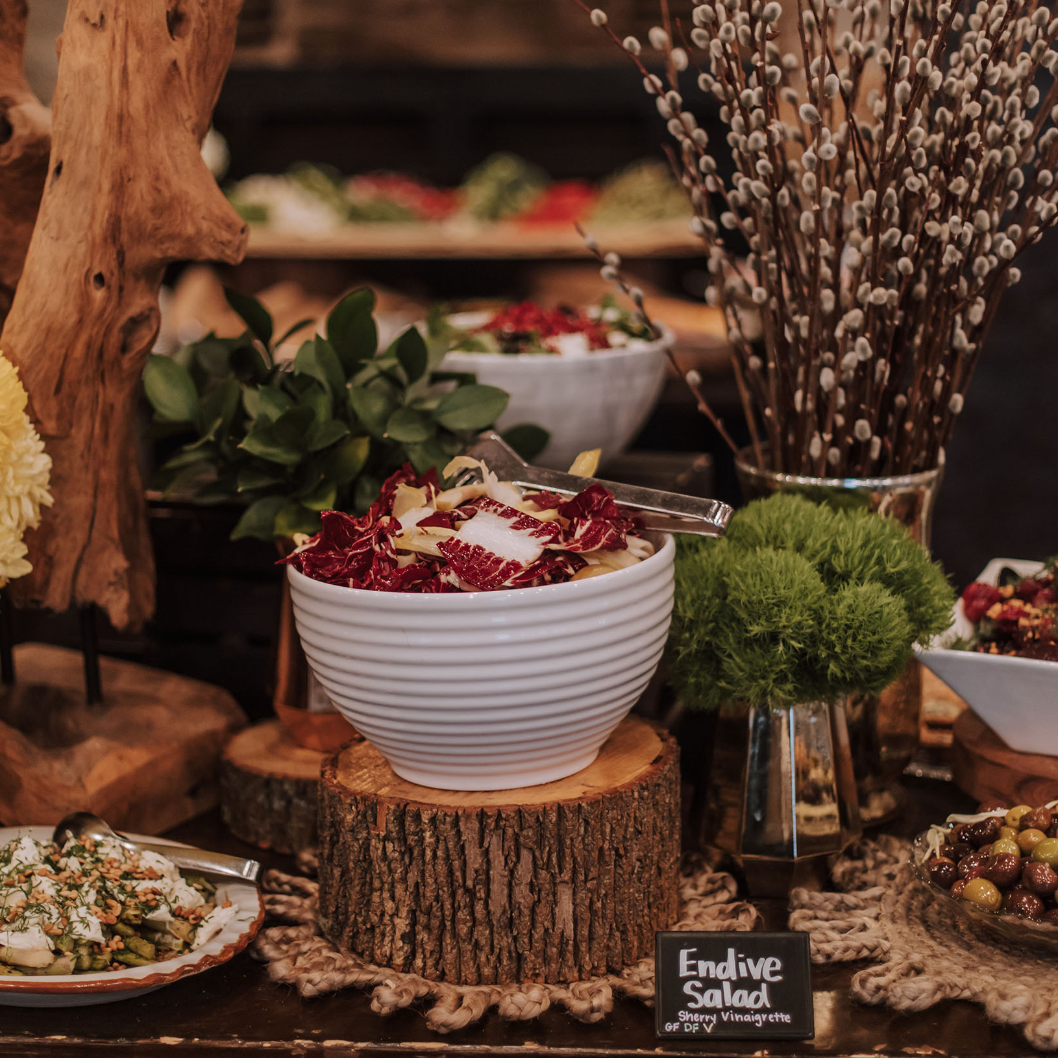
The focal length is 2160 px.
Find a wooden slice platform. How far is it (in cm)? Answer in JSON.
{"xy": [505, 866], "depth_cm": 154.9}
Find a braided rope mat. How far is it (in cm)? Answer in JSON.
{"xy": [468, 1002], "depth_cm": 152.0}
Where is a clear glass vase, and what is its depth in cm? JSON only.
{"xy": [905, 694], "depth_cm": 183.3}
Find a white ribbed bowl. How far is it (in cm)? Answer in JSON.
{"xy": [488, 671], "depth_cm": 148.9}
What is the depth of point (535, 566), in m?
1.516
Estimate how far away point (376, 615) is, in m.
1.496
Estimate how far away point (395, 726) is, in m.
1.530
